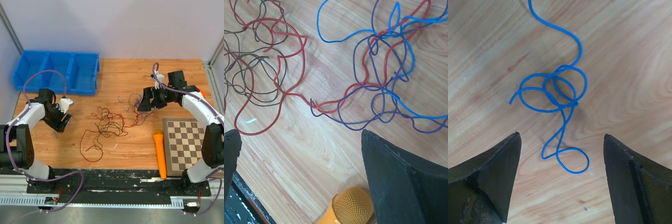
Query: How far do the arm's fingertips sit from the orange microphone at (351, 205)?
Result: 13.6 cm.
